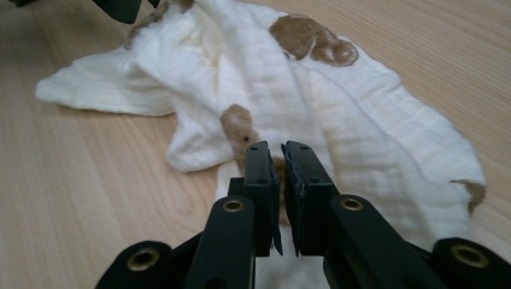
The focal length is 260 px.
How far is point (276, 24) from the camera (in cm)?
17.0
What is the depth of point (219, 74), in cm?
13.0
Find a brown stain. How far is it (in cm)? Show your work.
Position in the image: (304, 37)
Edge pixels: (276, 21), (347, 66)
Span in the image = √((347 - 276)² + (66 - 21)²) = 84 px
Actual span ≈ 5.5 cm
Distance = focal length × actual span / span in the image = 260 × 5.5 / 84 = 17.0 cm
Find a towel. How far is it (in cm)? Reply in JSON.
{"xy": [235, 64], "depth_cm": 13.1}
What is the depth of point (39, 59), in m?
0.219
